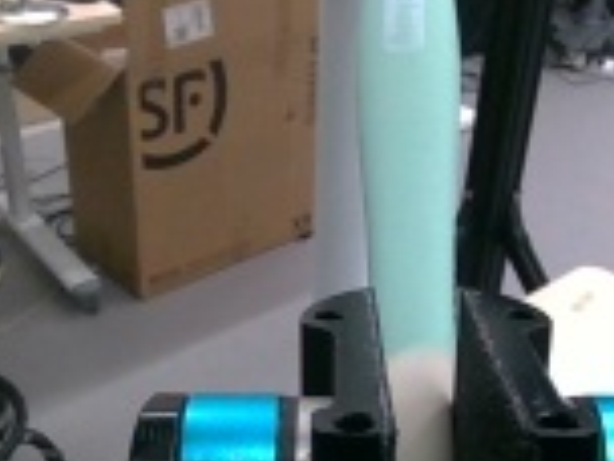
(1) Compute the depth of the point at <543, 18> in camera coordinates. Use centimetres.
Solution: Close to 155.4 centimetres.
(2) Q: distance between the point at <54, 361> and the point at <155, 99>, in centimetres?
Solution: roughly 57.2 centimetres
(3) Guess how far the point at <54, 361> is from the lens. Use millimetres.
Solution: Around 1791 millimetres.
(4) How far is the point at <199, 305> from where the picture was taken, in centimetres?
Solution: 200.4 centimetres or so.
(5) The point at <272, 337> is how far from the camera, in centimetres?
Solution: The camera is 189.9 centimetres from the point at <272, 337>.
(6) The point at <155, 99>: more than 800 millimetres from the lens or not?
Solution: yes
